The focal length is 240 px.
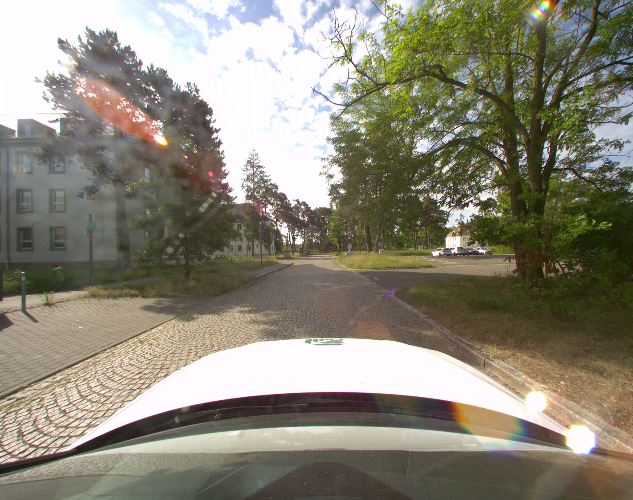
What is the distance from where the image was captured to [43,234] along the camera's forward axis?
21661 mm

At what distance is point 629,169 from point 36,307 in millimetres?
18618

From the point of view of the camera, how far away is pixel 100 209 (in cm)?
2166

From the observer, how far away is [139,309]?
7060 millimetres

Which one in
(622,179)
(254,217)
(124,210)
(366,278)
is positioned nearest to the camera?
(622,179)

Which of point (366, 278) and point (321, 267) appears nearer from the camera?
point (366, 278)

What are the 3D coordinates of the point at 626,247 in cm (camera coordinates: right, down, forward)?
(659, -2, 511)

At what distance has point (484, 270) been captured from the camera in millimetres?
14988

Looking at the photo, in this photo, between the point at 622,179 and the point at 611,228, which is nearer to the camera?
the point at 611,228

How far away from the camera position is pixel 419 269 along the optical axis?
17557 mm

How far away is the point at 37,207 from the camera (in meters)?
21.7

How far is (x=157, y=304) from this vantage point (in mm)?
7723

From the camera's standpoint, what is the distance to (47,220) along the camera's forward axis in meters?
21.7

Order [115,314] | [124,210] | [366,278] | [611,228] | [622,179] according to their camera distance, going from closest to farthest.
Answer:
[611,228]
[115,314]
[622,179]
[366,278]
[124,210]

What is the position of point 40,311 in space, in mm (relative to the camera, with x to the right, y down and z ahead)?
(-8009, 1782, 6761)

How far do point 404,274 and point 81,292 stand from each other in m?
14.8

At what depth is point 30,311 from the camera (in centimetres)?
680

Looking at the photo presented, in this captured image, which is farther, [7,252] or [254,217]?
[254,217]

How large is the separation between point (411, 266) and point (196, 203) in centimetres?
1548

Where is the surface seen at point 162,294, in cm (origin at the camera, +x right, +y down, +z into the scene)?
(-605, 174, 904)

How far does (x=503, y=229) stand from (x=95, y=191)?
30.0 metres

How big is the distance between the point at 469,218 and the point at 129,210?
29.0 meters

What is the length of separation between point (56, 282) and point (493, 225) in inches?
636
